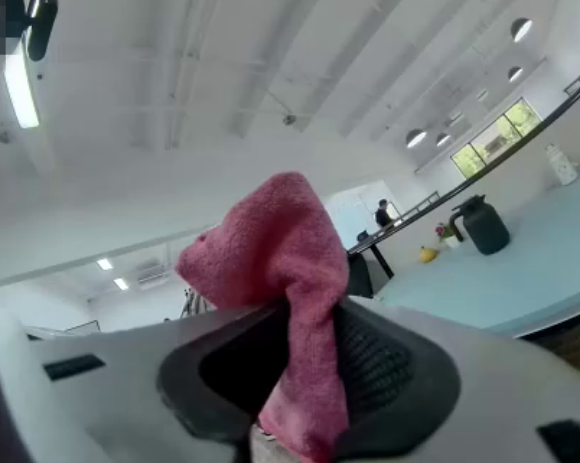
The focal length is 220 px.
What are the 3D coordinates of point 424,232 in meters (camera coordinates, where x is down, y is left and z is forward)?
(0.034, -0.788, 1.152)

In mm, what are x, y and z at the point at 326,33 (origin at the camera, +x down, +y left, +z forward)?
(-2861, -482, 2334)

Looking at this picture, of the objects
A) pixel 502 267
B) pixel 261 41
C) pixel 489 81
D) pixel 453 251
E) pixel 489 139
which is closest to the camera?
pixel 502 267

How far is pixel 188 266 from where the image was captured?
0.352 feet

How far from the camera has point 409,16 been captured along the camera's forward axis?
2254 millimetres

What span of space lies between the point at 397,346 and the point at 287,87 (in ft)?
12.29

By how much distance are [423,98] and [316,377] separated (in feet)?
21.80

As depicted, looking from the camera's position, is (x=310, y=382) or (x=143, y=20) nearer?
(x=310, y=382)

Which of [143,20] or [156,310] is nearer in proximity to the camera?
[143,20]

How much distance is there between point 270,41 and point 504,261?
10.215 feet

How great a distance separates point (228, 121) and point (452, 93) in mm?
5994

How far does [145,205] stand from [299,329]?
3.20 metres

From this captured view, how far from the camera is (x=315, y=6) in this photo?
1.67 m

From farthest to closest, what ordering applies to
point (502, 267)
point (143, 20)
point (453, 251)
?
point (143, 20) → point (453, 251) → point (502, 267)

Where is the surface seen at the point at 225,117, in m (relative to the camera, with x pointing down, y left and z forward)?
(-1.701, 1.026, 2.993)

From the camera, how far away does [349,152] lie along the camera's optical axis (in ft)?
16.10

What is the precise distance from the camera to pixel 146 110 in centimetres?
204.3

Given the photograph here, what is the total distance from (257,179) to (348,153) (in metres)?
2.56

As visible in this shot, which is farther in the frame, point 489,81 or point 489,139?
point 489,139

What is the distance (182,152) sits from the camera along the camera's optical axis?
2.94 metres

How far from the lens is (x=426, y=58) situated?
3.15m

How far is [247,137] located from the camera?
3.54 m

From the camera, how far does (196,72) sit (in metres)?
1.86
